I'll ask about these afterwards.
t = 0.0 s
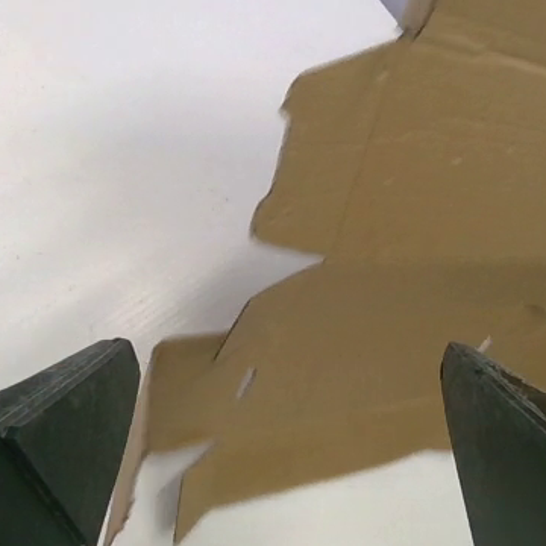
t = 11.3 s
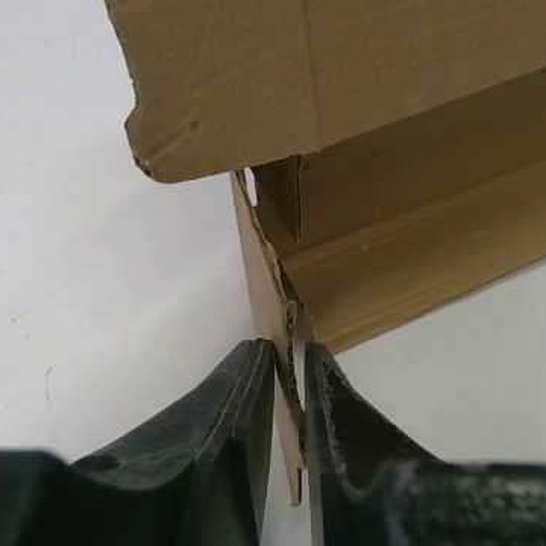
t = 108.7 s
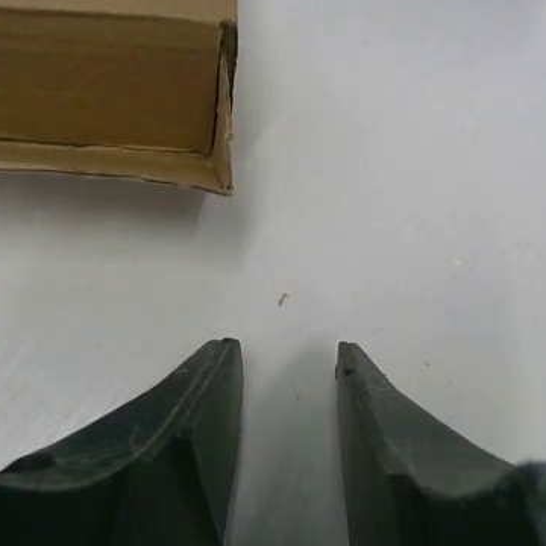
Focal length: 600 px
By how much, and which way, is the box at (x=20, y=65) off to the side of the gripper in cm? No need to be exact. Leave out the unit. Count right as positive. -6
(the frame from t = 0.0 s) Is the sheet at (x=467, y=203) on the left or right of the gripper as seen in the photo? right
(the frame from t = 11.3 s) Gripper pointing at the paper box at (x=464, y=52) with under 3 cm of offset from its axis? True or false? False.
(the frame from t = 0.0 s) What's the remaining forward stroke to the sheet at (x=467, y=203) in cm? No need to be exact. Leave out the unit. 11
